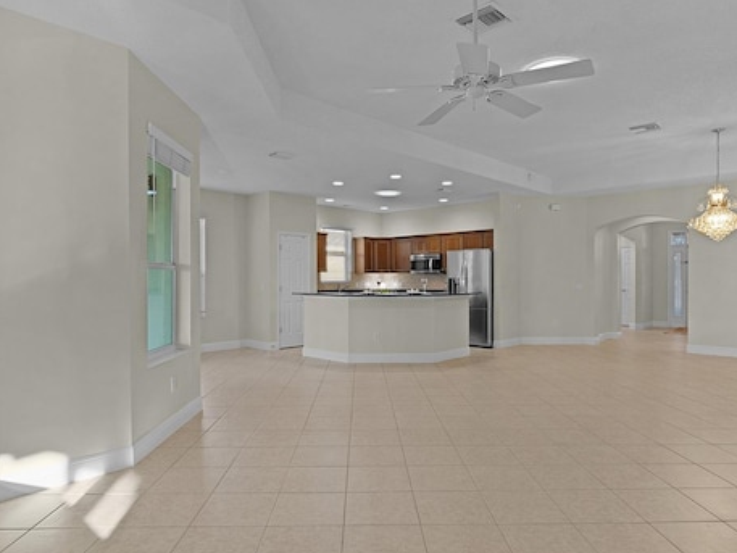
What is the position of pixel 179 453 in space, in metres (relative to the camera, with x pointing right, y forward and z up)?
(-1.35, 3.67, -1.28)

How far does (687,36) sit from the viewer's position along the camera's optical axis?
3.83 m

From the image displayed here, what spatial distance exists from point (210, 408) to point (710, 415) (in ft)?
15.3

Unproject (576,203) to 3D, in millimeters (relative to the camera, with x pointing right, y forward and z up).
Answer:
(3920, 9533, 1358)

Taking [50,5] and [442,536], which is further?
[50,5]

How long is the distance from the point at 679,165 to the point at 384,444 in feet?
22.3

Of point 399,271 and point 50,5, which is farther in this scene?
point 399,271

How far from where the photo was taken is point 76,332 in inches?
125

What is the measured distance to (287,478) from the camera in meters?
3.19

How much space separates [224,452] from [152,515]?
99cm

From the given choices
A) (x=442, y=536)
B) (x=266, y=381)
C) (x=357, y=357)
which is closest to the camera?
(x=442, y=536)

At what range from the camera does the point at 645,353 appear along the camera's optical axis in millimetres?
8331

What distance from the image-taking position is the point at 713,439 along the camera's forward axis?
3843 millimetres

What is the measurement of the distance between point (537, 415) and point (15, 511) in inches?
153

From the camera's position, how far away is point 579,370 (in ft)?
22.6

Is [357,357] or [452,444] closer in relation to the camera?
[452,444]

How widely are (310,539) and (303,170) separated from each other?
5.57 m

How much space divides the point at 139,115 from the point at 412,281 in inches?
342

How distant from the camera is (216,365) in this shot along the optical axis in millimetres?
7385

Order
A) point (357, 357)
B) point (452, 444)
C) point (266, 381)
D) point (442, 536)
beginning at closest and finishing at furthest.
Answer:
1. point (442, 536)
2. point (452, 444)
3. point (266, 381)
4. point (357, 357)

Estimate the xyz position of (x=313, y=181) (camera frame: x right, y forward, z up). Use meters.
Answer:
(-0.85, 8.04, 1.48)

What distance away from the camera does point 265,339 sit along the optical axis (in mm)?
8951

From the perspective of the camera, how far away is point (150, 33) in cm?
318
